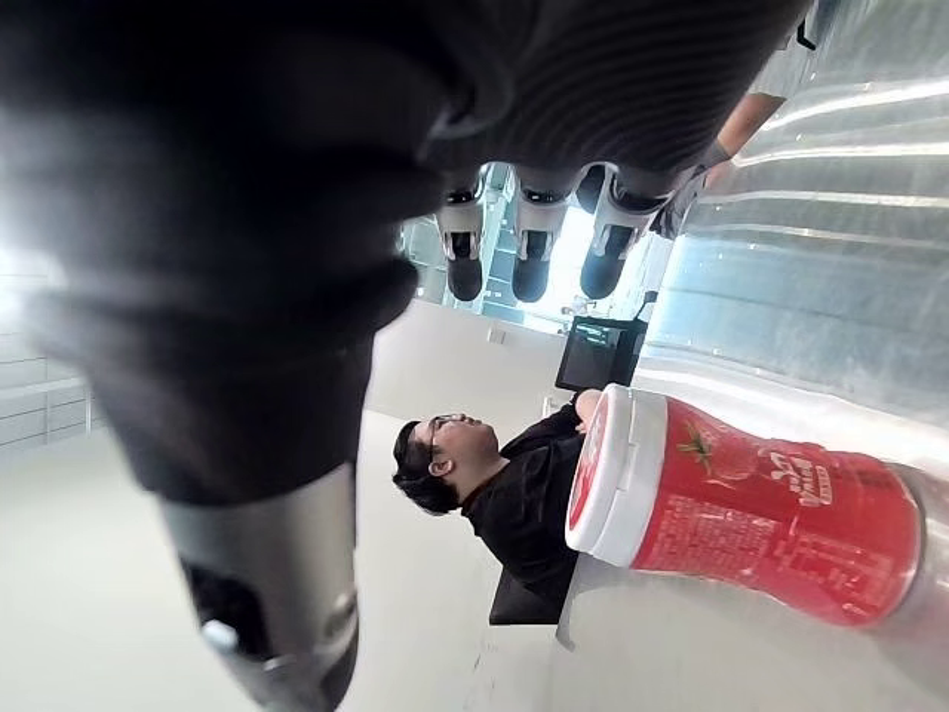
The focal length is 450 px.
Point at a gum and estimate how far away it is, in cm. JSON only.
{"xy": [743, 496], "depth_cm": 13.3}
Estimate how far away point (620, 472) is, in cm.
13.5
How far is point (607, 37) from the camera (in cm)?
6.0
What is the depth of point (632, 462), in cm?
13.5
